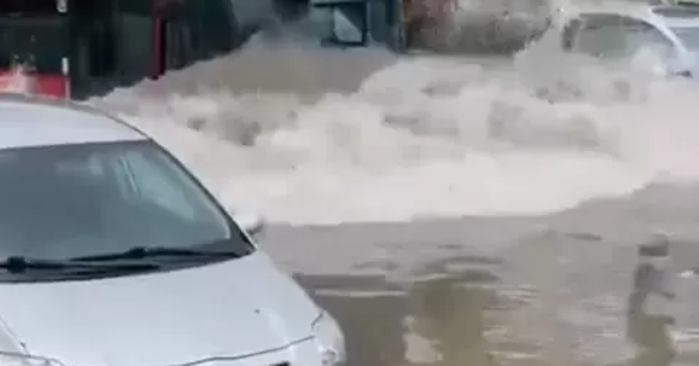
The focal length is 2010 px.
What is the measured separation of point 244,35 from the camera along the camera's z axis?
1731 centimetres

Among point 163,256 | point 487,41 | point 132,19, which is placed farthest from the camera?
point 487,41

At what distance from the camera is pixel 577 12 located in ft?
69.5

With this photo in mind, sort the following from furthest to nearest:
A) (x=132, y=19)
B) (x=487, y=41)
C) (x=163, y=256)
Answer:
1. (x=487, y=41)
2. (x=132, y=19)
3. (x=163, y=256)

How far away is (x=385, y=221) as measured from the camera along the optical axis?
14.4 metres

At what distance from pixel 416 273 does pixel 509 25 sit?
1147cm

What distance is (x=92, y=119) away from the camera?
381 inches

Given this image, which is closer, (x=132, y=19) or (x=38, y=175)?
(x=38, y=175)

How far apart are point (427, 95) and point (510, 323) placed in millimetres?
8006

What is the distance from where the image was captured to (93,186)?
355 inches

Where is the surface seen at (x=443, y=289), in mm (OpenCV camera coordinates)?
(549, 621, 11737)

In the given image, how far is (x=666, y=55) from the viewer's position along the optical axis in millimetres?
18710

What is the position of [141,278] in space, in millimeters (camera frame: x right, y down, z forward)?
(-855, 392, 8284)

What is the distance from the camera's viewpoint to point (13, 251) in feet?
27.5

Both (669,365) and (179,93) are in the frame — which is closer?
(669,365)

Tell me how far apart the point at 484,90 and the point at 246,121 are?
98.1 inches

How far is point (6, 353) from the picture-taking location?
25.3 ft

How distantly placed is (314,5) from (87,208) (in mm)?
9034

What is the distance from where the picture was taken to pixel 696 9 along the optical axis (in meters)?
19.8

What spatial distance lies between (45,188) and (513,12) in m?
15.9

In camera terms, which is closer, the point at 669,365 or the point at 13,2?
the point at 669,365

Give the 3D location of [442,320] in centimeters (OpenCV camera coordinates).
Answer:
(50, 73, 1080)

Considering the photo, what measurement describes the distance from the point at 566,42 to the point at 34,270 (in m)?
12.8
